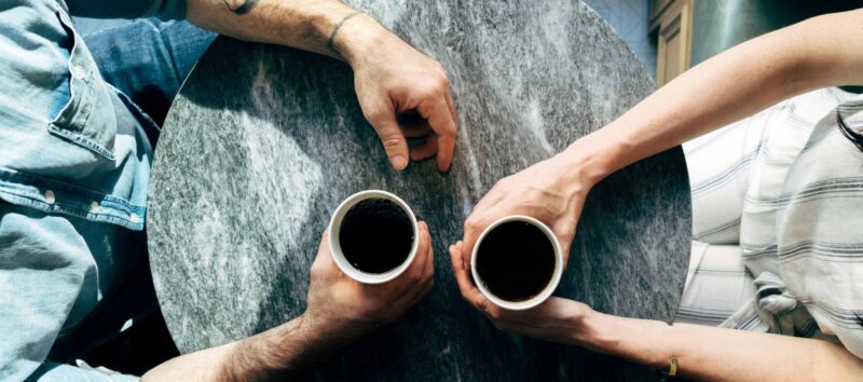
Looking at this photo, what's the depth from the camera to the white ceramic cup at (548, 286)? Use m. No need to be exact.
about 0.55 m
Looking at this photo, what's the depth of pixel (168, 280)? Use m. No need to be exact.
about 0.67 m
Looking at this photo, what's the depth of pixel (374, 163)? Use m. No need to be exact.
about 0.67 m
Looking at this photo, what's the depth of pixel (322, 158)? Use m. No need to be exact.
about 0.68 m
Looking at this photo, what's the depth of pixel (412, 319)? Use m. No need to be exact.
about 0.66 m
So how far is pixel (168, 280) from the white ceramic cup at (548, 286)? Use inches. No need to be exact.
about 17 in
